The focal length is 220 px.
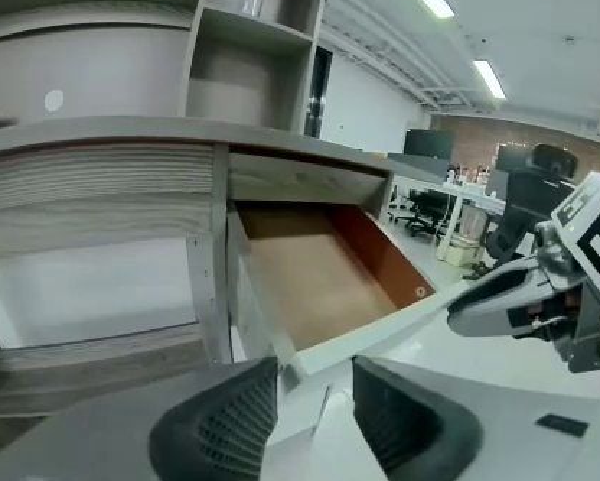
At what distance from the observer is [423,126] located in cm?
440.2

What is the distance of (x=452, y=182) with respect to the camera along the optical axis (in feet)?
6.248

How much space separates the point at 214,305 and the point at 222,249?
6.5 centimetres

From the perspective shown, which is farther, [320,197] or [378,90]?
[378,90]

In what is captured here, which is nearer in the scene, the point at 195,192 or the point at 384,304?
the point at 195,192

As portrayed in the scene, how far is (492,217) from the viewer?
1.443m

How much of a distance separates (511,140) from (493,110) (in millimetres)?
765

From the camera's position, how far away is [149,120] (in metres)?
0.095

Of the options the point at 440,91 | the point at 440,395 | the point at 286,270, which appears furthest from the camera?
the point at 440,91

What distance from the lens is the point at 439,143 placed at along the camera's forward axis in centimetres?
197.4

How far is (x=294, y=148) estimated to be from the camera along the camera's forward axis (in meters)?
0.144

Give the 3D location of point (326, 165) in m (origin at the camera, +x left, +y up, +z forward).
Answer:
(-0.027, 0.079, 0.221)

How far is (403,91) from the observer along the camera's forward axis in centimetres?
380.1

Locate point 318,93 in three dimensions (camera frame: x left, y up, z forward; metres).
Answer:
(-0.252, 2.384, 3.160)

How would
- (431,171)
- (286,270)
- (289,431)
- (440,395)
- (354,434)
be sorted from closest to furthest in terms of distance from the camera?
(440,395)
(286,270)
(289,431)
(354,434)
(431,171)

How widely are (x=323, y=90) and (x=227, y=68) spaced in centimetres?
342.4

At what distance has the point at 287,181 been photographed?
0.214m

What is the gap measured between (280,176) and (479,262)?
264.1 centimetres

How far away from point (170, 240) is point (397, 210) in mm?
4054

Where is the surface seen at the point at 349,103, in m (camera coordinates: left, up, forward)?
(-0.827, 2.415, 3.418)

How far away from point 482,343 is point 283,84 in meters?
1.439

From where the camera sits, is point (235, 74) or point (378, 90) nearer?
point (235, 74)

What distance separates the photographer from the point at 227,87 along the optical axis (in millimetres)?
463
